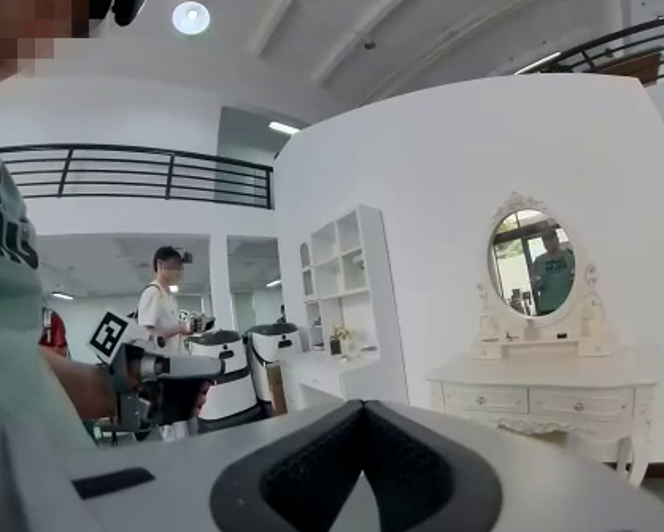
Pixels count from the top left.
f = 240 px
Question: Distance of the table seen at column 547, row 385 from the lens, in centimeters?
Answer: 60.6

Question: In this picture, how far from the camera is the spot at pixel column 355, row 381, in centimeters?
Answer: 142.0

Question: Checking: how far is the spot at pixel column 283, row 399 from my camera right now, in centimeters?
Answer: 214.1

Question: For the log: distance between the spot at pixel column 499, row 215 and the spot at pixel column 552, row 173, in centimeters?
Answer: 35.3

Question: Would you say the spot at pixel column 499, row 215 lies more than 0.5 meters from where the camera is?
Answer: yes

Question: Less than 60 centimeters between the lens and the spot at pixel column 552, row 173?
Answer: no

